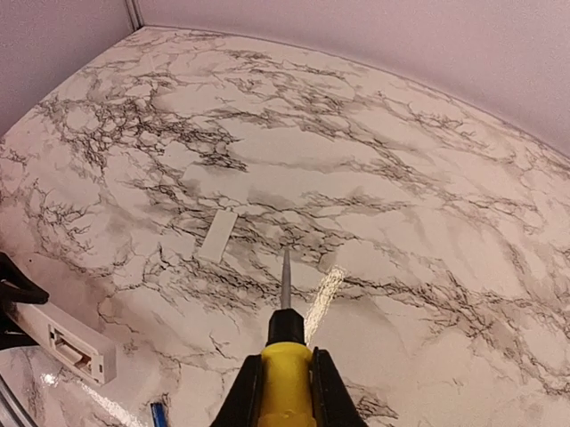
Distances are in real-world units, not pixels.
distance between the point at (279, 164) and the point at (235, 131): 8.6 cm
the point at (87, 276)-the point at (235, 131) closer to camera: the point at (87, 276)
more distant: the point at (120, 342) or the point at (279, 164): the point at (279, 164)
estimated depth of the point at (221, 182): 35.7 cm
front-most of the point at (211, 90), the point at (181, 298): the point at (181, 298)
